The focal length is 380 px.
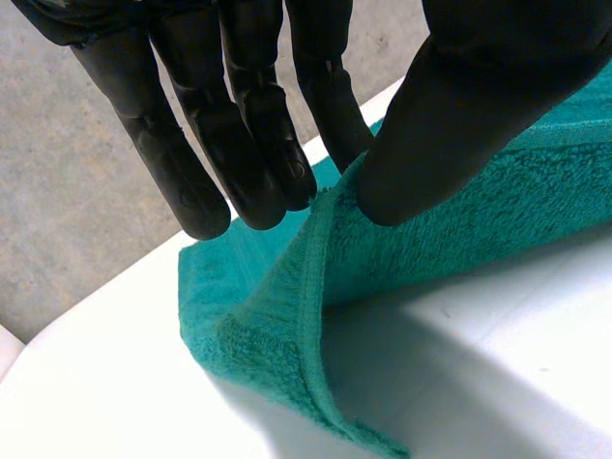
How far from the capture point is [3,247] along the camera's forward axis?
21.70 inches

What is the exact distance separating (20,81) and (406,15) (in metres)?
0.63

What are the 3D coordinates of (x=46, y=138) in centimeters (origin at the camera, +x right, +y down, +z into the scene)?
(-37.2, -13.1, 54.1)

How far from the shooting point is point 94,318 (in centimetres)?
50.8

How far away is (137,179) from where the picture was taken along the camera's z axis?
594 millimetres

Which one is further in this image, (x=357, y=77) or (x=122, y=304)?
(x=357, y=77)

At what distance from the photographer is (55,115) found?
538 mm

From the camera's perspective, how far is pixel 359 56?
2.216ft

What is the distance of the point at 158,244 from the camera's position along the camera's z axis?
0.62m

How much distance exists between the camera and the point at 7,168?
53.2 centimetres

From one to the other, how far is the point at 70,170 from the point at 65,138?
0.151 ft

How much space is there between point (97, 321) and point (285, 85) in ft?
1.51

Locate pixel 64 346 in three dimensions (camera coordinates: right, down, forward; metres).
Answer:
(-0.306, 0.148, 0.474)

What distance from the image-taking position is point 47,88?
528 mm

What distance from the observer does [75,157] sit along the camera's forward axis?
55.8 cm

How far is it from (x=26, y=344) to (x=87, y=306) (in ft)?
0.43

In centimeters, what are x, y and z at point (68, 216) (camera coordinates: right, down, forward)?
(-36.1, -1.9, 57.2)

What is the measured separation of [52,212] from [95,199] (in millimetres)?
61

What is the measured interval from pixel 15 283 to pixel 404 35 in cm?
77.1
